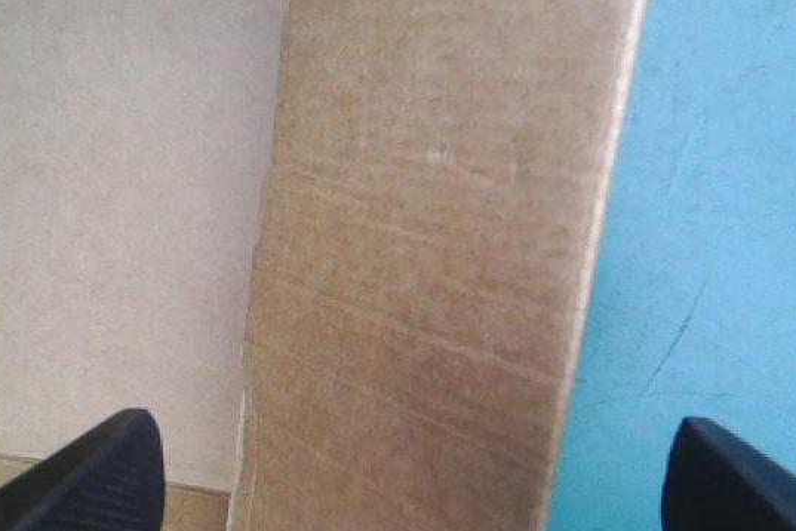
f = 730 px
| wrist image vertical delta from the gripper axis to the brown board at 454,80 | Up: 5.8 cm |
| lateral correction for the brown board at 454,80 | Right: 0.7 cm |
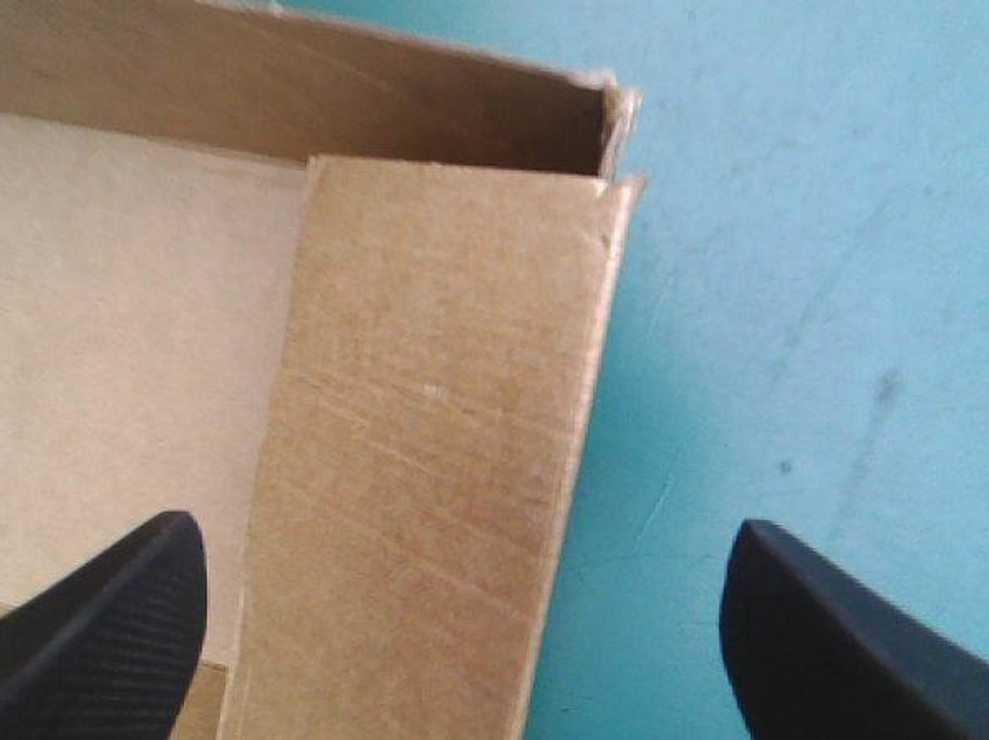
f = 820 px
| wrist image vertical delta from the gripper axis to the box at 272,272 | Up: 0.1 cm |
| lateral correction for the box | Left: 6.6 cm |
